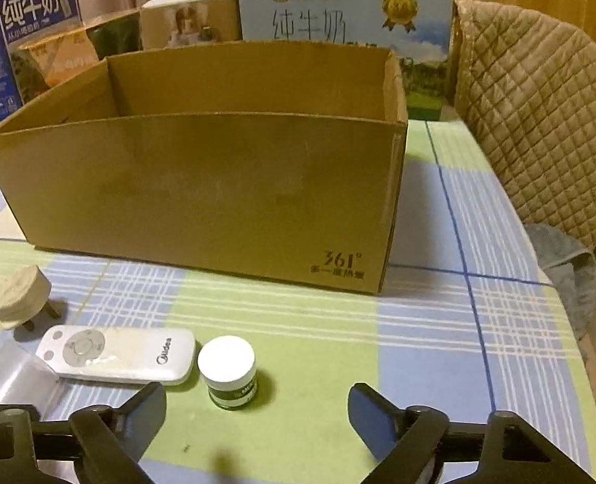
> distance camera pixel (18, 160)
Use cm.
24 centimeters.
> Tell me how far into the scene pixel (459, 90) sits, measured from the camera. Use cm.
55 centimeters.
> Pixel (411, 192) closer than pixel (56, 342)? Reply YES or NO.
NO.
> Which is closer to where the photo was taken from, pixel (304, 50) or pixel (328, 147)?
Pixel (328, 147).
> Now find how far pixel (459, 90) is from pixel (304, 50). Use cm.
32 centimeters.
